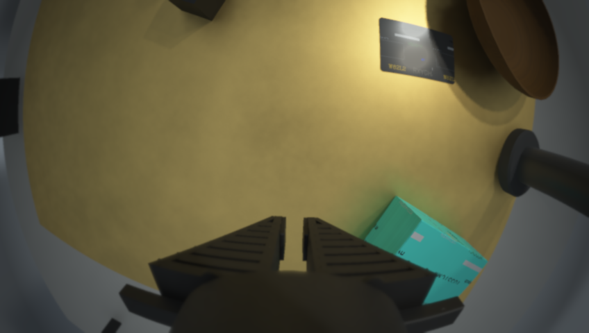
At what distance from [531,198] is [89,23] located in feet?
8.731

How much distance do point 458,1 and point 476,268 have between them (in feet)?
0.975

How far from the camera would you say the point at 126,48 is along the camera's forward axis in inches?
6.56

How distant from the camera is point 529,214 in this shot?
119.5 cm

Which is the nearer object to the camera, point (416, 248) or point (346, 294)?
point (346, 294)

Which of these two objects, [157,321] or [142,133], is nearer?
[157,321]

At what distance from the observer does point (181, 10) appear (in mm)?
159

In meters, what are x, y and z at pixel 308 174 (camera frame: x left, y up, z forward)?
(-0.012, -0.007, 0.198)

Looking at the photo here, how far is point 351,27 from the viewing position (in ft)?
0.538

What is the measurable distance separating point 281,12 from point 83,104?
264 millimetres

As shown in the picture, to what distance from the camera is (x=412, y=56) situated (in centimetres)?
16.7

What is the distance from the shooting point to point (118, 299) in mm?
1511

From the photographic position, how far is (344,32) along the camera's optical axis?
0.165 m

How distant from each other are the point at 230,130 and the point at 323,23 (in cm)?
12.7

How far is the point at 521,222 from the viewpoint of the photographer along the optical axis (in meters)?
1.213

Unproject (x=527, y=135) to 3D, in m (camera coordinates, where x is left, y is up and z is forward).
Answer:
(-0.289, 0.038, 0.161)

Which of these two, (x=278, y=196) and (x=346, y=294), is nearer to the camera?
(x=346, y=294)
